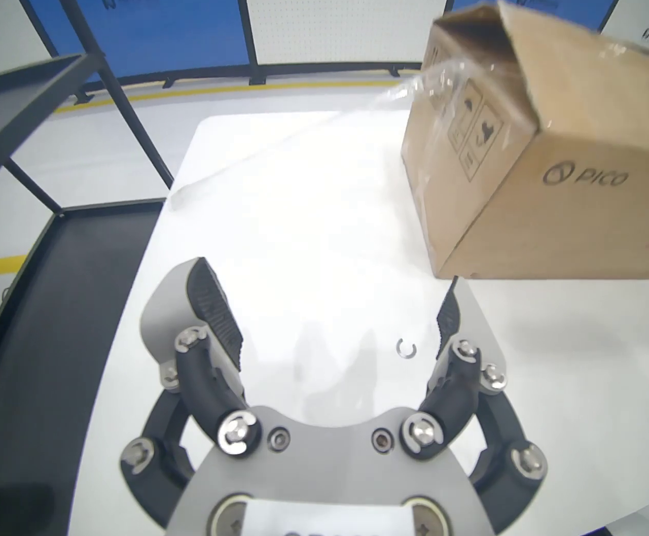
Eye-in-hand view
Looking at pixel (x=508, y=262) and pixel (x=164, y=121), what sits nearer the lens is pixel (x=508, y=262).
Looking at pixel (x=486, y=370) and pixel (x=161, y=123), what sits nearer the lens is pixel (x=486, y=370).
Looking at pixel (x=115, y=487) and pixel (x=421, y=38), what sits nearer the lens is pixel (x=115, y=487).
The range from the camera to pixel (x=77, y=195) is 4.1 feet.
The Euclidean distance from pixel (x=77, y=195) to pixel (x=508, y=262) measures 6.1 feet.
The direct distance between pixel (x=421, y=38) and pixel (x=164, y=121) works out to 6.7 feet.
